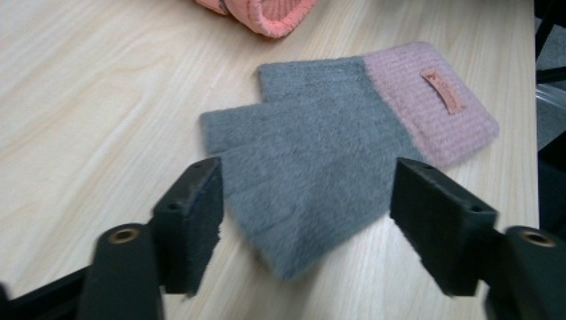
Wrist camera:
does the surface at 418,171 sit further than 0.041 m away from the lens yep
Is the surface at 517,220 more than 0.07 m from where the picture was taken? yep
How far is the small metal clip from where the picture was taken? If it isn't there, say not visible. not visible
How far are the pink cuff located at 431,108 and the surface at 202,142 from each other? If it isn't there, say not visible. roughly 0.126 m
